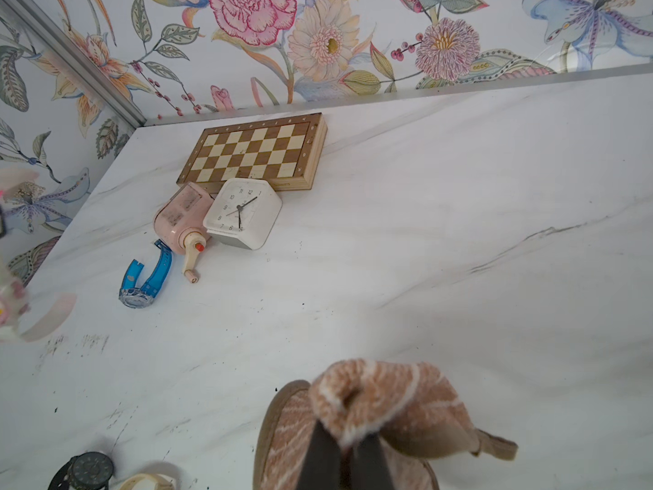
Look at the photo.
In this photo, of the brown striped cloth @ x=386, y=394 and the wooden chessboard @ x=253, y=152, the one closer to the camera is the brown striped cloth.
The spot at x=76, y=196 sits 70.8 cm from the camera.
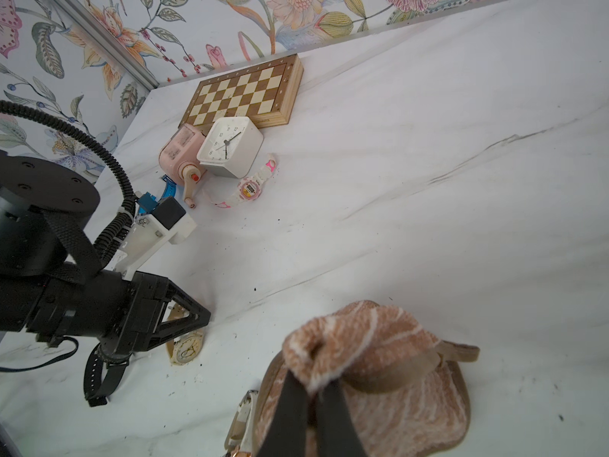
In this photo, of the white clock @ x=230, y=144 and the spot at x=137, y=162, the one closer to the camera is the white clock @ x=230, y=144.
The pink-and-white watch @ x=251, y=189 sits 37.0 cm from the camera.
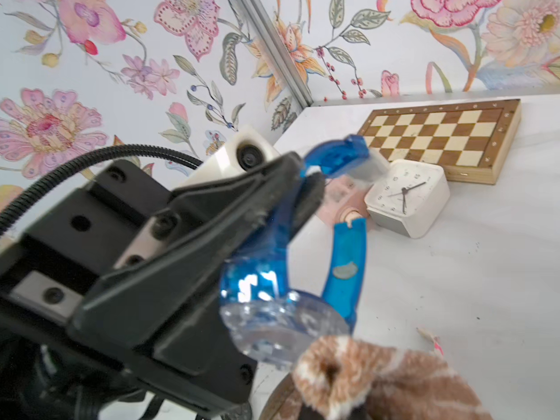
In this photo, of the spot at x=460, y=199 and the spot at x=85, y=46, the one closer to the camera is the spot at x=460, y=199.
The spot at x=547, y=257 sits 25.2 cm from the camera.
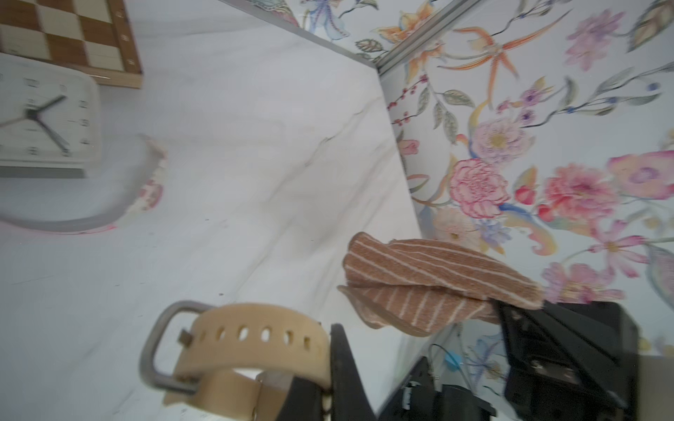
In this photo, of the spot at x=543, y=143 and the spot at x=559, y=387, the one closer to the camera is the spot at x=559, y=387.
The spot at x=60, y=52 sits 21.9 cm from the camera.
